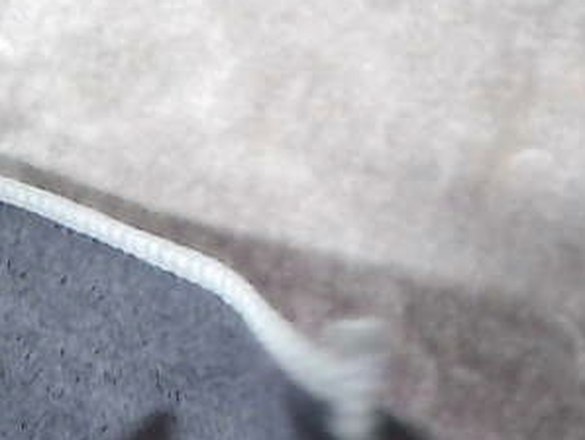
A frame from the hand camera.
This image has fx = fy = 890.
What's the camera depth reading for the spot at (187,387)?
~0.167 m
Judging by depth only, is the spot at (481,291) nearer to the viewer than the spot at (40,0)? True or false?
True
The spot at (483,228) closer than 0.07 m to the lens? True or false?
False
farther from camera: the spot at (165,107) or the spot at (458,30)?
The spot at (165,107)
